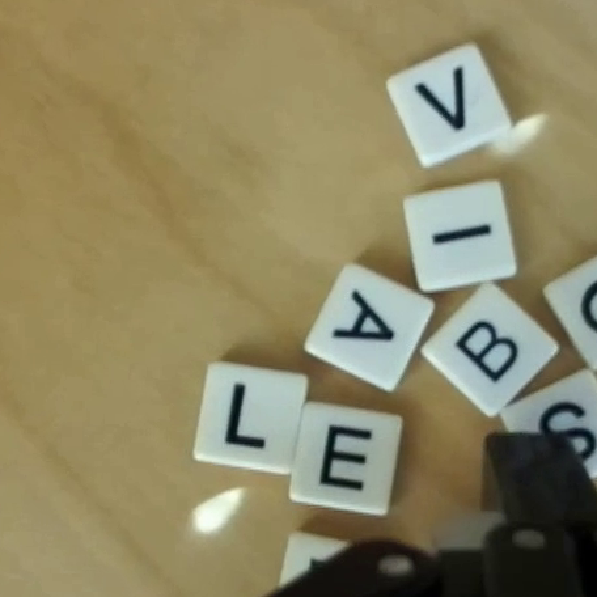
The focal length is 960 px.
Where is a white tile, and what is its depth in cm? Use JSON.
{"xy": [491, 346], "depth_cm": 17.8}
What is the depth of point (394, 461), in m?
0.180
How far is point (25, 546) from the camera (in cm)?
18.1
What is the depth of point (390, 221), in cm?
18.4
